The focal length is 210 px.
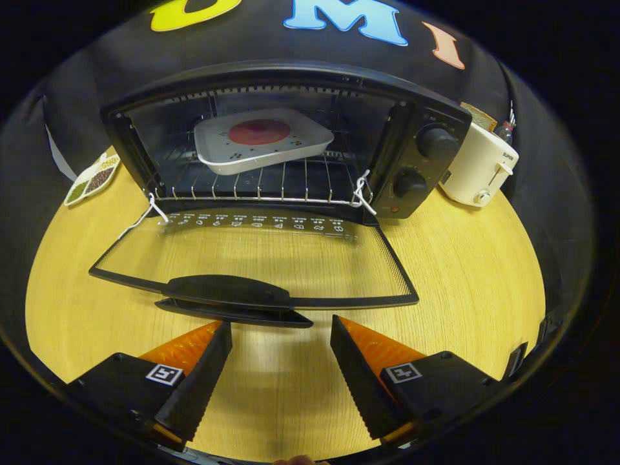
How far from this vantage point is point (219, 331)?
0.113m

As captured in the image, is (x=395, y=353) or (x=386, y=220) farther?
(x=386, y=220)

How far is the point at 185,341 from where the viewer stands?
0.092 m

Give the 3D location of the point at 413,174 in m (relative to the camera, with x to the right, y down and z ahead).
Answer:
(0.100, -0.064, 0.175)

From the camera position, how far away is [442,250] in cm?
24.7

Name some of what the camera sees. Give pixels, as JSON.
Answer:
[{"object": "round yellow wood-grain table", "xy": [79, 310]}, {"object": "black toaster oven", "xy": [285, 142]}]

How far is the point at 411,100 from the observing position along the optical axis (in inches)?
4.28

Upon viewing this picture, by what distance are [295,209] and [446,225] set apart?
0.244 m

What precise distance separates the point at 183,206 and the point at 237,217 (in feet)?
0.220

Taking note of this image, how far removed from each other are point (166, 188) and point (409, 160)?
0.251 meters

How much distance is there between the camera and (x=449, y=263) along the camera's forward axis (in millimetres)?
234

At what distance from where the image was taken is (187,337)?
0.320 feet

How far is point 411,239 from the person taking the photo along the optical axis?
0.250 meters

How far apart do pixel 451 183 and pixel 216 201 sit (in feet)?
1.235

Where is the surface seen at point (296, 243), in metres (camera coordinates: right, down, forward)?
(-0.014, 0.014, 0.219)

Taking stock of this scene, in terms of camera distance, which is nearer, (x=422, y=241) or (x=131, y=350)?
(x=131, y=350)

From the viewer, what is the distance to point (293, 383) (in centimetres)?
12.4

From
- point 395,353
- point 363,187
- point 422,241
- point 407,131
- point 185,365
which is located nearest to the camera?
point 185,365
